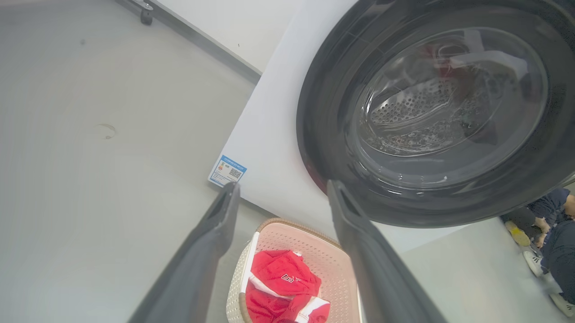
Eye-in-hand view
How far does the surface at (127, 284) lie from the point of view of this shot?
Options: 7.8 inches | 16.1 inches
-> 16.1 inches
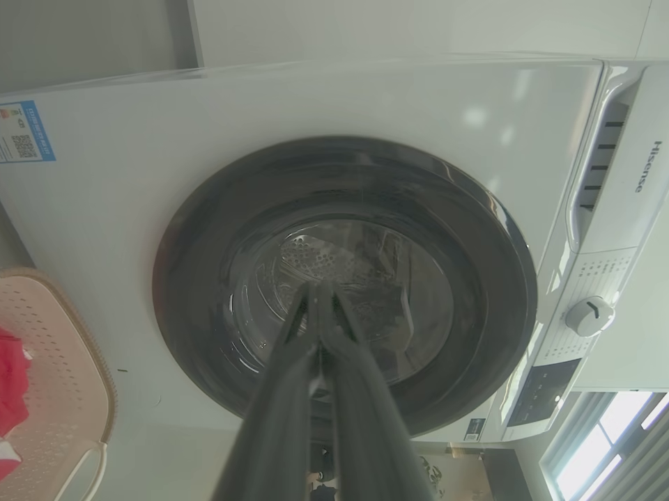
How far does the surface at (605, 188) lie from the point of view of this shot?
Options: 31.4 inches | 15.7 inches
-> 15.7 inches
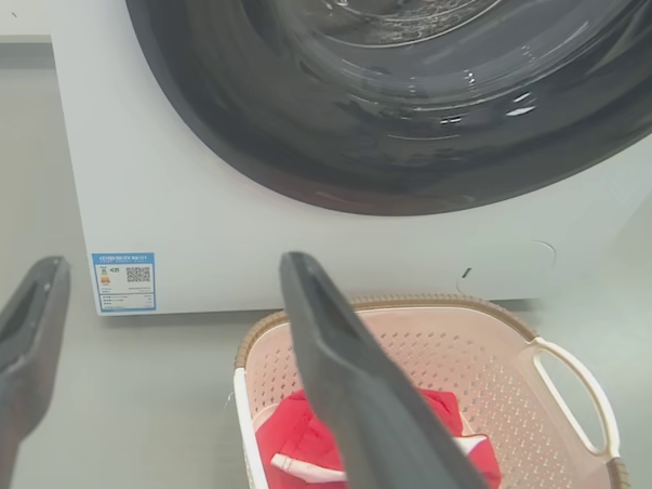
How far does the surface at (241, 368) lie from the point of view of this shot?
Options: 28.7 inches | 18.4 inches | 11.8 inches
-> 18.4 inches
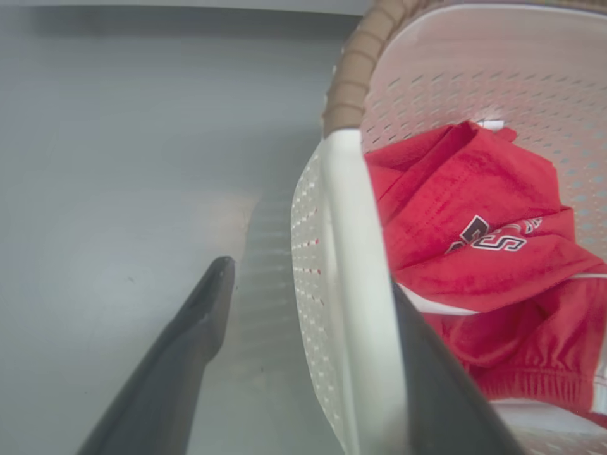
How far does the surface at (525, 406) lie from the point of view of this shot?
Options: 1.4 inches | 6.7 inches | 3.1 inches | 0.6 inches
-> 6.7 inches
